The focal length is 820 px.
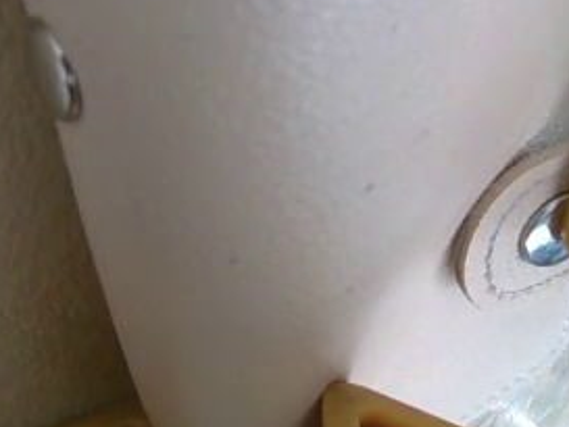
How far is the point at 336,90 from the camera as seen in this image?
2.06 inches

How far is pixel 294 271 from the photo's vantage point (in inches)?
2.43

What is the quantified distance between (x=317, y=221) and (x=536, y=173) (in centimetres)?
2.9

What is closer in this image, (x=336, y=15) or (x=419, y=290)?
(x=336, y=15)

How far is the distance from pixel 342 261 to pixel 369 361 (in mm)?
20

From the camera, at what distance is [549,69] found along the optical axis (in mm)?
73

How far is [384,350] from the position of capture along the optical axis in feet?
0.274

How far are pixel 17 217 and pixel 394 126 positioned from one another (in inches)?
1.20

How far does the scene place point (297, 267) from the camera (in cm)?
6.2

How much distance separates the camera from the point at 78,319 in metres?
0.077

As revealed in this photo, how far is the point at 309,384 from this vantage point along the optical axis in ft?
0.248

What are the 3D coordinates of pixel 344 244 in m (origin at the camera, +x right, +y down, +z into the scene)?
(0.005, 0.002, 0.064)

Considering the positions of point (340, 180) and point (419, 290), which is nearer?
point (340, 180)

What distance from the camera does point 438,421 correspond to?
0.084 m

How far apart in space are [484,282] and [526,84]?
0.080 feet

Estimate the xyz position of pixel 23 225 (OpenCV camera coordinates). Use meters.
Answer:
(-0.021, 0.001, 0.065)

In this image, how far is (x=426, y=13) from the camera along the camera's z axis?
5.4cm

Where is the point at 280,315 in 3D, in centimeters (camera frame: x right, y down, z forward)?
(0.0, 0.8, 6.4)
